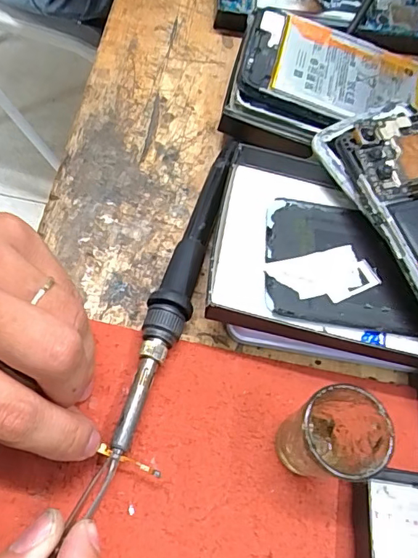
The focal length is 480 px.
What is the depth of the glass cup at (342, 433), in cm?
20.8
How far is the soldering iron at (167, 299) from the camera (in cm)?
24.6
